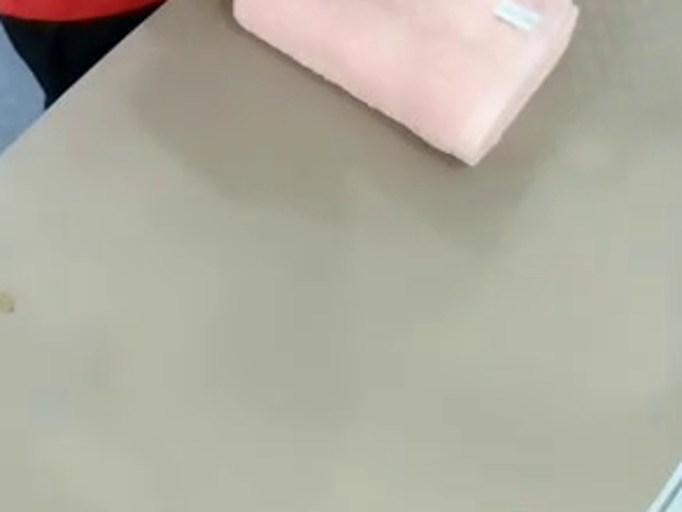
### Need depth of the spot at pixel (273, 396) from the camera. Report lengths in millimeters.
Around 632 mm.

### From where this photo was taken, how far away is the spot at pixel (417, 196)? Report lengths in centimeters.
The spot at pixel (417, 196) sits about 69.8 cm away.

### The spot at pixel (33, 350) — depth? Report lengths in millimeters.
I'd say 627 mm.

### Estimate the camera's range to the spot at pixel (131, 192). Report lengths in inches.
The camera is 26.7 in from the spot at pixel (131, 192).

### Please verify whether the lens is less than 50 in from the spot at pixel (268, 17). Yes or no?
yes

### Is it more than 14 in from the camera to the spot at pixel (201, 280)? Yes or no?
yes

